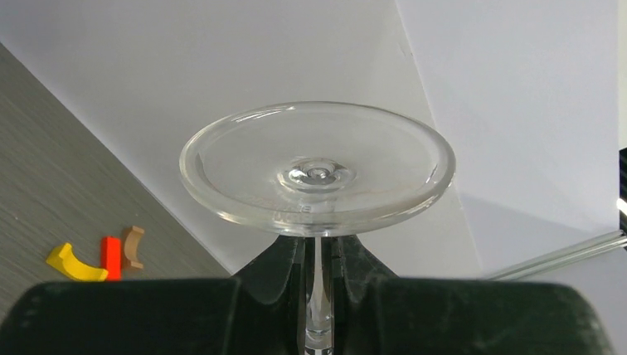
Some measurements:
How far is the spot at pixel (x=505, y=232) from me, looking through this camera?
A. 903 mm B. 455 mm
A
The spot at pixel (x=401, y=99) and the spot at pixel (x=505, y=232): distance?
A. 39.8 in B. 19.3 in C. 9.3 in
B
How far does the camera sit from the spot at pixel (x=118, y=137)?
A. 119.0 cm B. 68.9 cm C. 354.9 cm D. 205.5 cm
B
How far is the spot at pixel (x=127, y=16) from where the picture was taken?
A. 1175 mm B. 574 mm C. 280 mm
B
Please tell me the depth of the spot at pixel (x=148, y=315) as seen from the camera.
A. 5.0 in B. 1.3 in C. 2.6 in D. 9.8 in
B
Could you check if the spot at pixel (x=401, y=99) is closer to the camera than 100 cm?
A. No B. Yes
B
